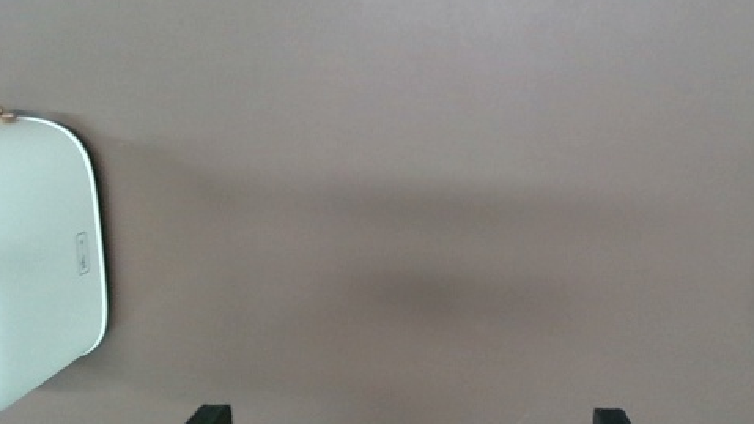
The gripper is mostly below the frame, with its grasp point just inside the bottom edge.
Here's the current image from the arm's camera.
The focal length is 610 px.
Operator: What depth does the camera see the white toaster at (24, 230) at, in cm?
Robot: 46.6 centimeters.
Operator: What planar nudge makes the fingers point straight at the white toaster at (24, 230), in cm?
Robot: Move the gripper 32.1 centimeters to the left and 0.5 centimeters up.
